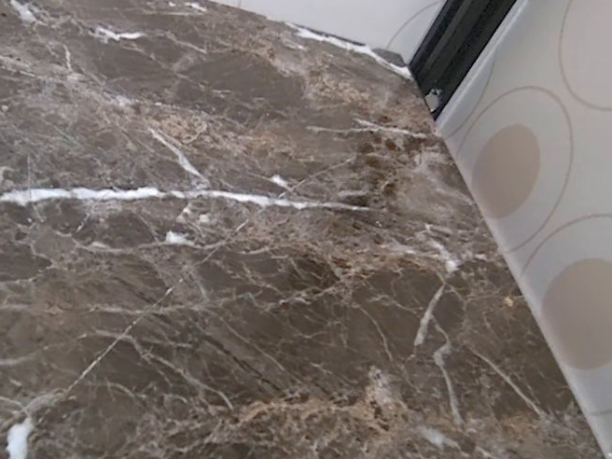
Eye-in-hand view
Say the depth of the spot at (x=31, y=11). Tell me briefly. The estimated depth of the spot at (x=31, y=11) from the camera is 31.3 centimeters.
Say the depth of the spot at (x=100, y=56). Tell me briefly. The estimated depth of the spot at (x=100, y=56) from the camera is 31.2 centimeters.
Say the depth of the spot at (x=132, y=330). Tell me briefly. The estimated depth of the spot at (x=132, y=330) from the camera is 20.9 centimeters.
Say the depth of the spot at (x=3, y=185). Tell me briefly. The estimated depth of the spot at (x=3, y=185) from the camera is 22.8 centimeters.
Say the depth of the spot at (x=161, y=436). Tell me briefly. The estimated depth of the spot at (x=161, y=436) from the camera is 18.8 centimeters.
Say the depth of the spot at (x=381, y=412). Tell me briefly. The estimated depth of the spot at (x=381, y=412) from the camera is 23.5 centimeters.
